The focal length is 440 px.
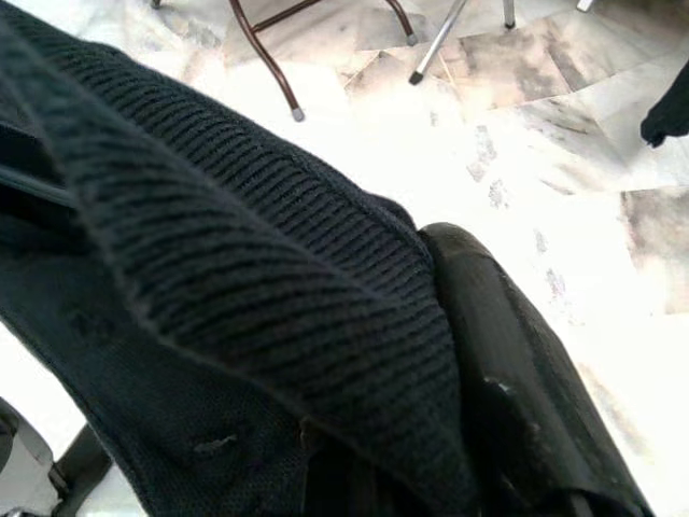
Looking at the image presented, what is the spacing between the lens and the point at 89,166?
0.061 m

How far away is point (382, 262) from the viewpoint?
65 millimetres

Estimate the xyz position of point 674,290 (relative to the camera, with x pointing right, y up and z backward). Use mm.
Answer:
(657, -67, -872)

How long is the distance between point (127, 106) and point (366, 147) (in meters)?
0.946

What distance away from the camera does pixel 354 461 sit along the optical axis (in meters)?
0.064

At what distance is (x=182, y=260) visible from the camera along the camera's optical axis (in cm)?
6.1

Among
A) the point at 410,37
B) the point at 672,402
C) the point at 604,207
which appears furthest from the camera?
the point at 410,37

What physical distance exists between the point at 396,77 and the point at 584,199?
529mm

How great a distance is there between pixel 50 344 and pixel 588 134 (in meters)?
1.187

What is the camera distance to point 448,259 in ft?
0.239

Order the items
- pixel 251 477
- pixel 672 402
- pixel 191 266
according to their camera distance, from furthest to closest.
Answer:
pixel 672 402 → pixel 251 477 → pixel 191 266

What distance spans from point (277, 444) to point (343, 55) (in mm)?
1168

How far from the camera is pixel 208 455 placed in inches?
3.65

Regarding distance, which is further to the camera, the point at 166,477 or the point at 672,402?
the point at 672,402

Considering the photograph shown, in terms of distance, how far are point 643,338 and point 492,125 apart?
21.88 inches

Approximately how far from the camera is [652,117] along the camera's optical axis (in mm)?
892

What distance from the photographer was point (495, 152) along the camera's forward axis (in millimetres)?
1000

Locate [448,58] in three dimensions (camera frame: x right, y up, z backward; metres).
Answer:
(0.269, 0.517, -1.137)

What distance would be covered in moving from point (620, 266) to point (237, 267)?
3.297 feet

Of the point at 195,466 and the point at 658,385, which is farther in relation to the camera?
the point at 658,385

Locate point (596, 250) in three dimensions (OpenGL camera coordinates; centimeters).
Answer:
(51.9, 1.2, -90.0)

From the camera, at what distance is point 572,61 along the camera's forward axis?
1165 millimetres

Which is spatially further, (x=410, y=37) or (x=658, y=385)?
(x=410, y=37)
